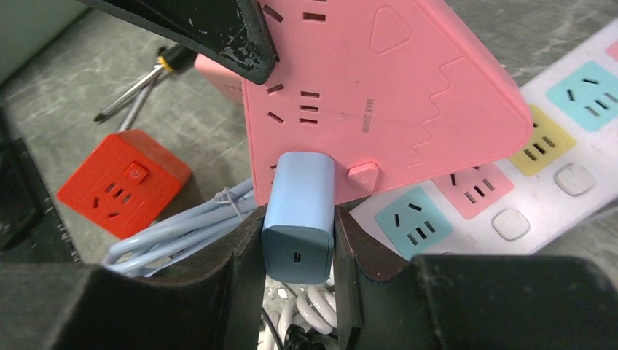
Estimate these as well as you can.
Query: The spot at [565, 147] and the spot at [323, 215]: which of them is farther from the lens? Answer in a sentence.
Result: That's the spot at [565, 147].
Query: Which one is more distant from the lens: the spot at [45, 185] or the spot at [393, 328]? Tell me briefly.
Result: Looks like the spot at [45, 185].
Query: What is the depth value of the spot at [66, 40]? Answer in a sentence.
Result: It's roughly 15.3in from the lens.
Query: Tell me if the spot at [513, 83] is farther away than the spot at [416, 285].
Result: yes
